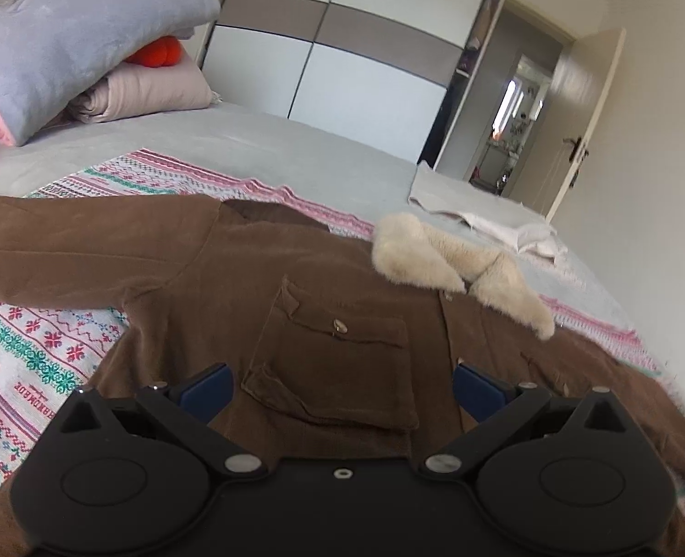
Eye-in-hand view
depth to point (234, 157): 63.4 cm
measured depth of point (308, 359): 23.7 cm
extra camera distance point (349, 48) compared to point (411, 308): 133.6 cm
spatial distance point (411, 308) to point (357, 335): 7.9 cm
